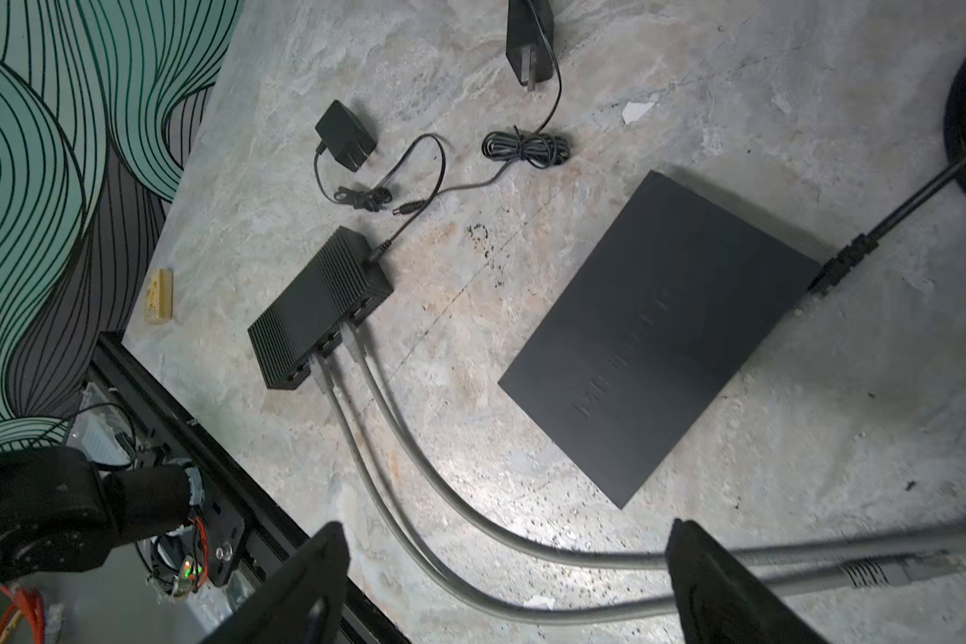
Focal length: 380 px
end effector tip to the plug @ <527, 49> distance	29.3 cm
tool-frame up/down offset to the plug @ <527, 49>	13.3 cm up
